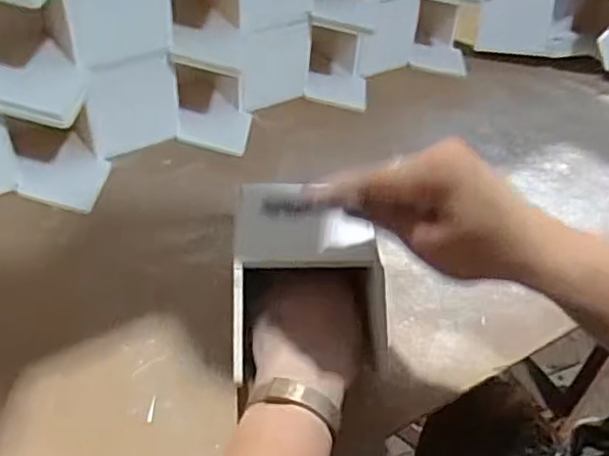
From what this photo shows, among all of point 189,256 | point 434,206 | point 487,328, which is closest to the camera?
point 434,206

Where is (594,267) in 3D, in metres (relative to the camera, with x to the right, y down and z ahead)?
(0.152, 0.021, 0.326)

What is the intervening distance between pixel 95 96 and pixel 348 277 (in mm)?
298

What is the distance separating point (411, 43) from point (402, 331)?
0.48 m

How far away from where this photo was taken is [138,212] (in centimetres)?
55.1

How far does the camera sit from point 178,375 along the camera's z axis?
1.394 ft

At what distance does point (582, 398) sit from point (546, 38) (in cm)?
49.7

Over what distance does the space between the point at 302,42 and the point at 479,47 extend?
281 mm

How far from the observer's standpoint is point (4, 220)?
0.54m

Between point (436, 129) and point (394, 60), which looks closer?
point (436, 129)

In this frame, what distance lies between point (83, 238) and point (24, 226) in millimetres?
56

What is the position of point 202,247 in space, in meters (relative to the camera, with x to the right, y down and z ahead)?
(-0.086, 0.017, 0.527)

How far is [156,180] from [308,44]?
0.23 m

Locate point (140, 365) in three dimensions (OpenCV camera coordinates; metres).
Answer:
(-0.113, 0.095, 0.430)

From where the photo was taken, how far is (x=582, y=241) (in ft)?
1.07

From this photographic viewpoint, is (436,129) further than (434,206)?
Yes

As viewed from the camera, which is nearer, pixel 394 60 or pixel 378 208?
pixel 378 208

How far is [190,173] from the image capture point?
603 mm

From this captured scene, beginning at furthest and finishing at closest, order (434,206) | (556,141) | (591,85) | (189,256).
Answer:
(591,85) > (556,141) > (189,256) > (434,206)

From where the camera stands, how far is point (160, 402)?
16.10 inches

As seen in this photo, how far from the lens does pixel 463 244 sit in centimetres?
32.0

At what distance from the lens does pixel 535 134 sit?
693mm

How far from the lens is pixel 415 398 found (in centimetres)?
42.6
